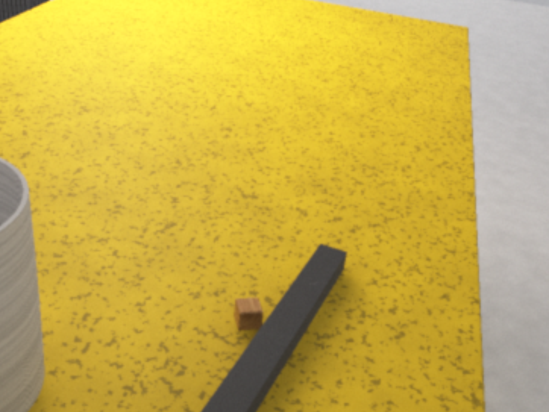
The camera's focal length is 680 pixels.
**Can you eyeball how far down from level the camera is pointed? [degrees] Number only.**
30

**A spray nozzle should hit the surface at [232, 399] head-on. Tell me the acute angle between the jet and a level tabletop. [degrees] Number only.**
90

